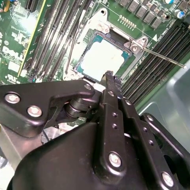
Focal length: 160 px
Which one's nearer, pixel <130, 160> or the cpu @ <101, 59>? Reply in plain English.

Comparing how far pixel <130, 160> and the cpu @ <101, 59> are from the camera, the nearer is pixel <130, 160>.

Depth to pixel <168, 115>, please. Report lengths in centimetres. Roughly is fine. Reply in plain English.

The range from the camera to pixel <168, 115> is 19 cm.

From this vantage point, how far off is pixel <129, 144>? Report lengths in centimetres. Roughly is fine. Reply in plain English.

The range from the camera to pixel <129, 144> is 9 cm.

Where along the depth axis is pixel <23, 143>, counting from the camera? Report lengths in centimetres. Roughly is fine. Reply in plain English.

The camera sees pixel <23, 143> at a depth of 7 cm.

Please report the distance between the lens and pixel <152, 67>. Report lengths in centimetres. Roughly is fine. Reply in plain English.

From the viewpoint of this photo, pixel <152, 67> is 20 cm away.

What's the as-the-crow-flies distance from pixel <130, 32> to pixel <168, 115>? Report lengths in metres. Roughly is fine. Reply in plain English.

Straight-line distance, pixel <130, 32> to pixel <168, 115>: 0.11 m.

